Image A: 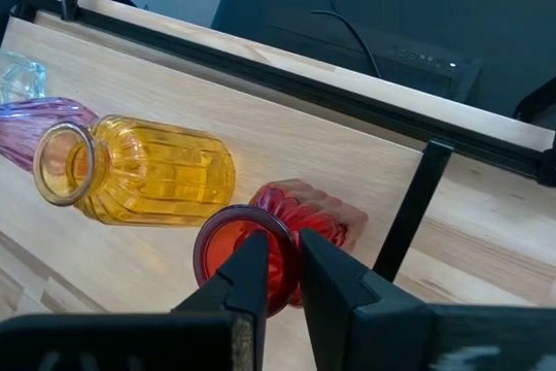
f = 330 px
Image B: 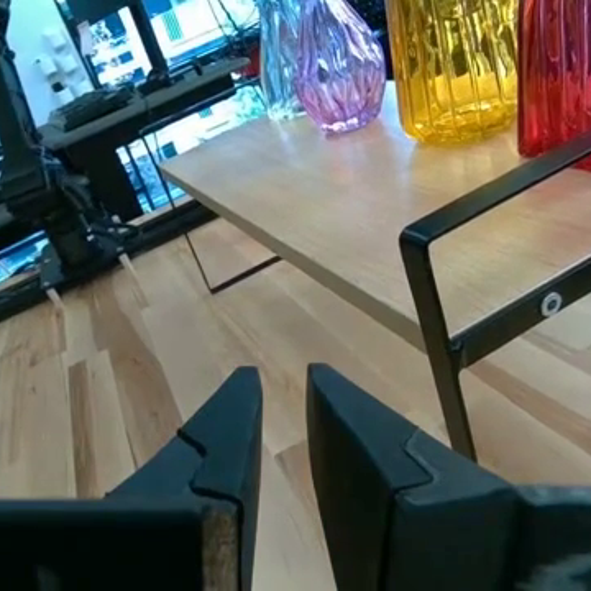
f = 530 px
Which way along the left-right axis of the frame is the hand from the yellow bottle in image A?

right

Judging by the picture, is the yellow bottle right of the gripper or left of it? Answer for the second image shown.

right

